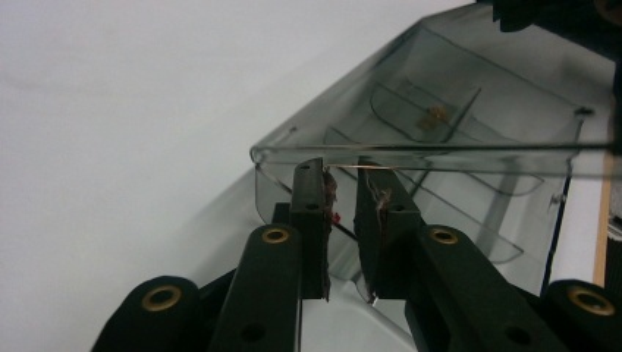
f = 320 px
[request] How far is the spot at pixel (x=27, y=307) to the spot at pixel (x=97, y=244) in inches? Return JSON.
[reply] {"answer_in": 1.3}
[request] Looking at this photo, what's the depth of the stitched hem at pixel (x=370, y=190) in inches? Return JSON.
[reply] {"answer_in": null}
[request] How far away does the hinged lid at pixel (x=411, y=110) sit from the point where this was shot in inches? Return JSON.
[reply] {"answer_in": 9.5}
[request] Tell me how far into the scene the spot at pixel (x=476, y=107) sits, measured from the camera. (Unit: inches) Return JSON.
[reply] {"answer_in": 9.8}
